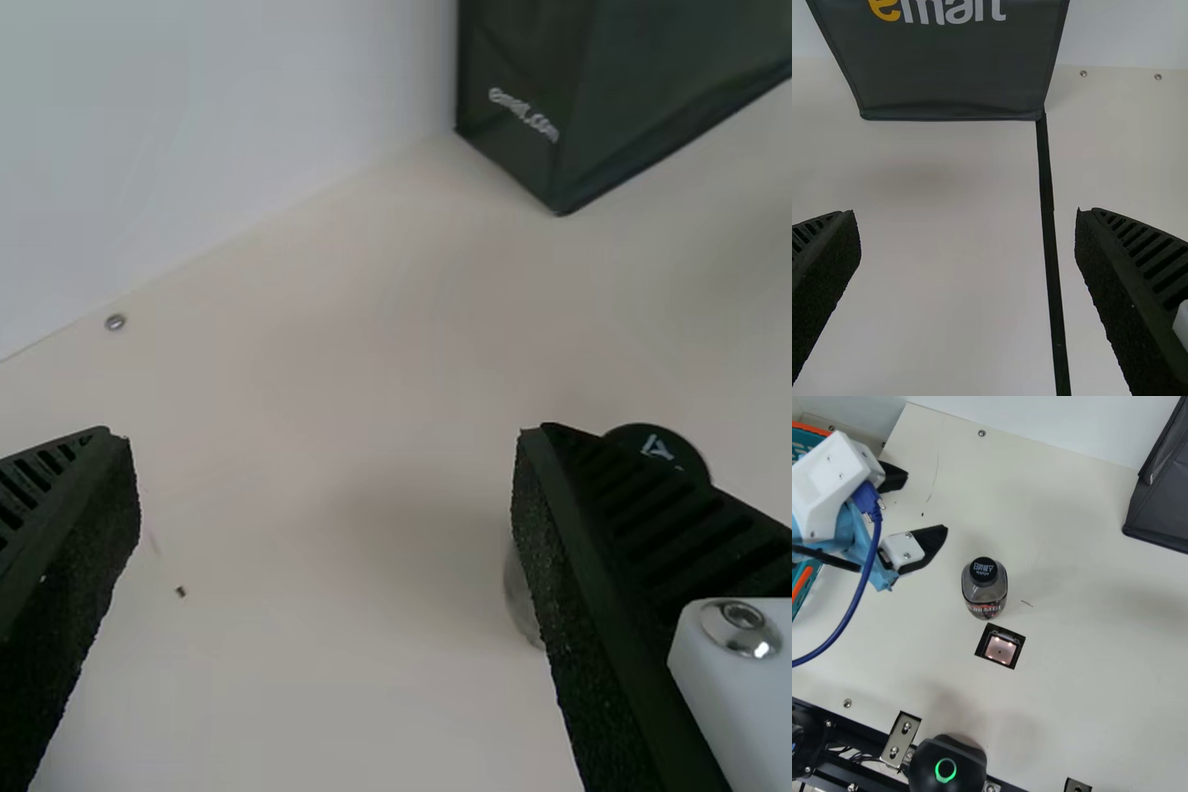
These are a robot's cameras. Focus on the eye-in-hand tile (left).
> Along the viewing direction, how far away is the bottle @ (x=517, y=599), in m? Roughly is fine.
0.35 m
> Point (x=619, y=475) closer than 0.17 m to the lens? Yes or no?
yes
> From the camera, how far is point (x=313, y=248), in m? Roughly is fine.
0.48 m
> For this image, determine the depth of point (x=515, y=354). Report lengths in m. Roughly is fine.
0.43 m
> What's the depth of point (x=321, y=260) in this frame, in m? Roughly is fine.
0.47 m
